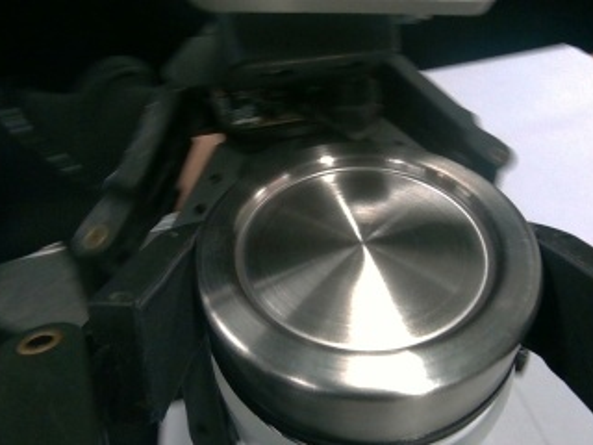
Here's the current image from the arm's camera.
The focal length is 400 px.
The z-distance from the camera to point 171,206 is 129 mm.
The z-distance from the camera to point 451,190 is 84 mm.
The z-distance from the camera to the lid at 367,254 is 75 mm.
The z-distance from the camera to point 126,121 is 230 mm.
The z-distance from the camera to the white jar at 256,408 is 69 mm.
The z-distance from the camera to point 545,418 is 206 mm.
